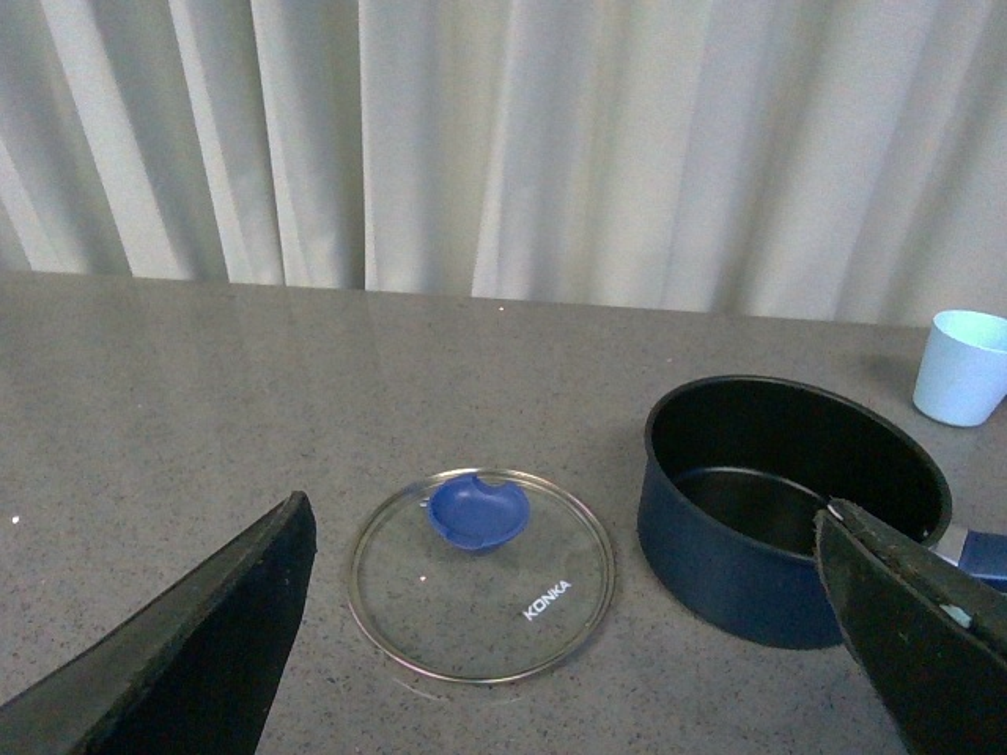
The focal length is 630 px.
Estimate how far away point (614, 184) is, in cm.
66.6
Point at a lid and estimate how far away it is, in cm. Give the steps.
Location: (480, 574)
Edge pixels: (348, 576), (616, 576)
Apparent span = 616 - 348 = 268 px
Real span ≈ 16.7 cm
Distance = focal length * real span / apparent span = 630 * 16.7 / 268 = 39.3 cm
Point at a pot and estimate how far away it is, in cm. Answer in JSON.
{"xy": [787, 504], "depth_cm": 45.1}
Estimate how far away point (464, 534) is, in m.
0.36
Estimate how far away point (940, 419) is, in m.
0.55
